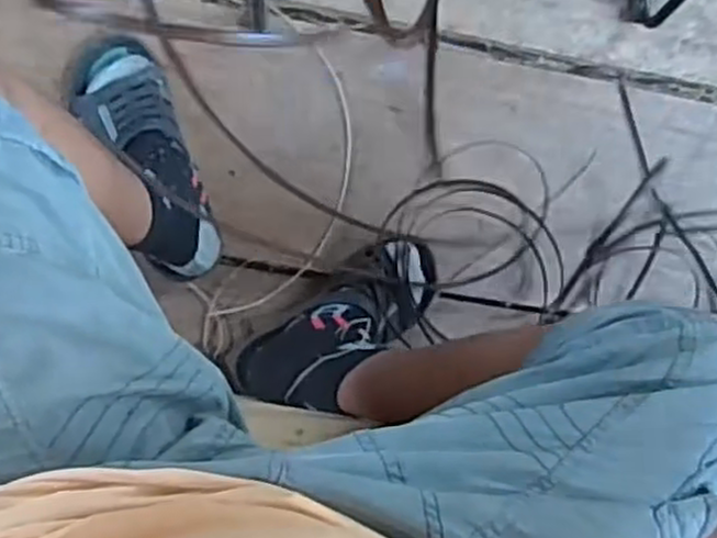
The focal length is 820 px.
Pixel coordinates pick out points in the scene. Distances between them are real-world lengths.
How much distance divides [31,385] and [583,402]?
329 millimetres

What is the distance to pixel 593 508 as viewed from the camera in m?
0.48

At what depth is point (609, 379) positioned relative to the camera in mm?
530

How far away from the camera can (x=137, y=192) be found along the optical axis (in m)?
0.68

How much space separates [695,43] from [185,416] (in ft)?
2.39

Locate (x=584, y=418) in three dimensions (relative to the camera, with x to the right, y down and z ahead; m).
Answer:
(0.142, 0.096, 0.507)

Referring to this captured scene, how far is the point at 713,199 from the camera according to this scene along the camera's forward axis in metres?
0.95

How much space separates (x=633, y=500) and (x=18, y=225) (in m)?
0.39

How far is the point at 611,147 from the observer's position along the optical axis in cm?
93.1

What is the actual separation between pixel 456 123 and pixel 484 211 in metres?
0.10

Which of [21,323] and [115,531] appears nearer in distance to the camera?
[115,531]

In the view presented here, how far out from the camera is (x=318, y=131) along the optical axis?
88.9 centimetres

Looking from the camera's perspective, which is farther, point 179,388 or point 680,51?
point 680,51

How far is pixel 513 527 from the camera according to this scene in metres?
0.45

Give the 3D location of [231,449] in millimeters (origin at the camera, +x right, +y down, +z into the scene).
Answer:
(-78, 111, 484)

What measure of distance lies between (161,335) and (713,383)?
13.84 inches

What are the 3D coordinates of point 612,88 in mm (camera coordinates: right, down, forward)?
(278, -193, 933)

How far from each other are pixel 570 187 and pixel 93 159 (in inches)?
20.81

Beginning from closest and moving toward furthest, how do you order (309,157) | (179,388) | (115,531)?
1. (115,531)
2. (179,388)
3. (309,157)

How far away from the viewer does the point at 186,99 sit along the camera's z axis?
2.811ft

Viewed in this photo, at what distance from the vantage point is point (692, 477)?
0.51 meters

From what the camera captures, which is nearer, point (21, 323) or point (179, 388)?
point (21, 323)

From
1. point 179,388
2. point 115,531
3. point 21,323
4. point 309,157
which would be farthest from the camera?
point 309,157
